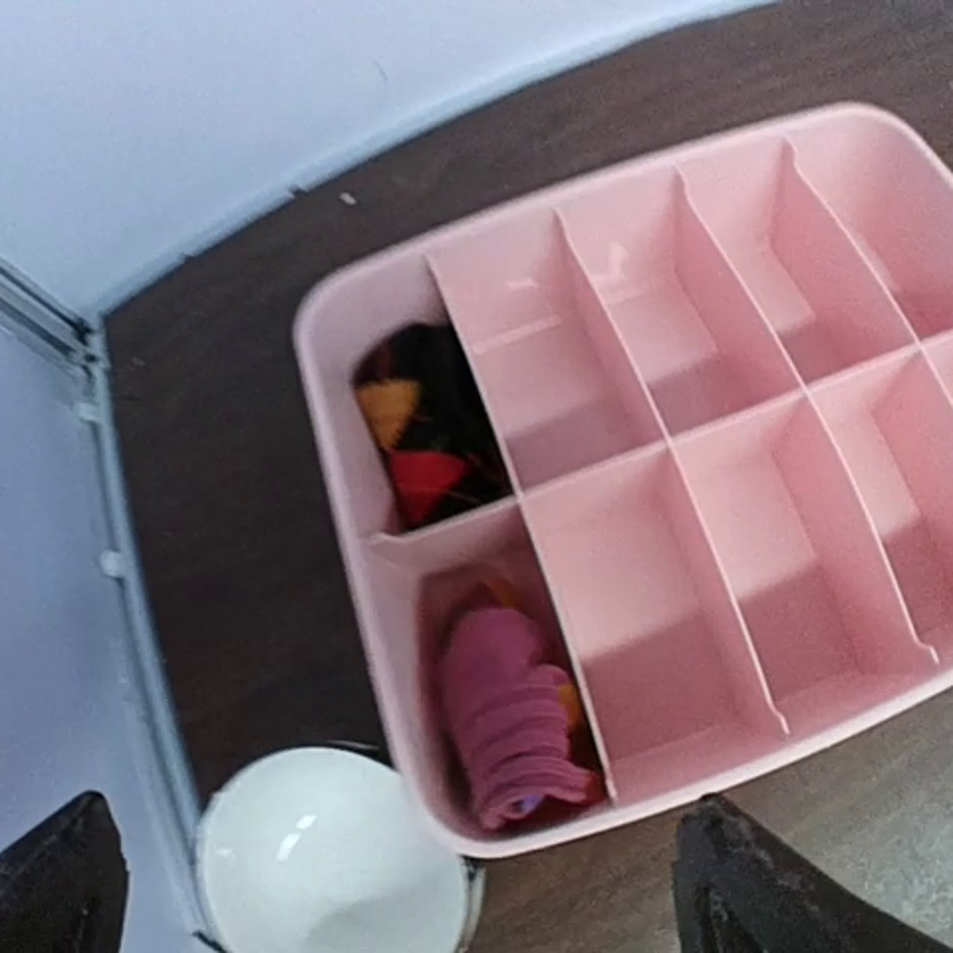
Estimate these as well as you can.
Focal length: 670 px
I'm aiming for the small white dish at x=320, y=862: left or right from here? left
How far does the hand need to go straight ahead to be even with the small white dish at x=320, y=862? approximately 9.9 cm
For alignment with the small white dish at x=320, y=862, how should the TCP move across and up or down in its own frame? 3.2 cm to the left, 15.1 cm down
